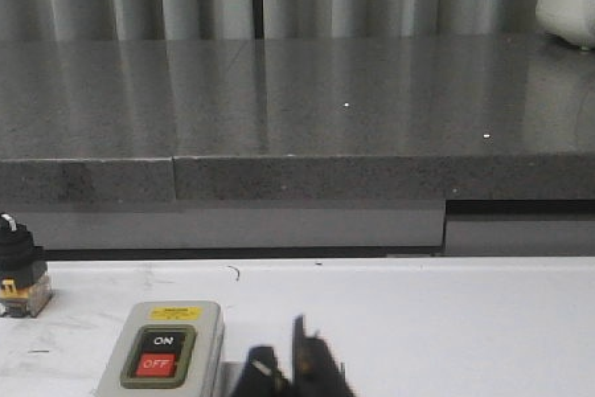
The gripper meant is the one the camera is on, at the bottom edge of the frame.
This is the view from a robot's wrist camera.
Prompt: The gripper needs to line up with the grey switch box @ (159, 381); what side-to-side move does that take? A rough figure will do. Reply in plain English.
Response: About 6 cm left, I think.

Prompt: The grey switch box @ (159, 381) — how far ahead of the fingertips along the approach axis? A rough figure will do. Reply in plain English.
Response: Roughly 18 cm.

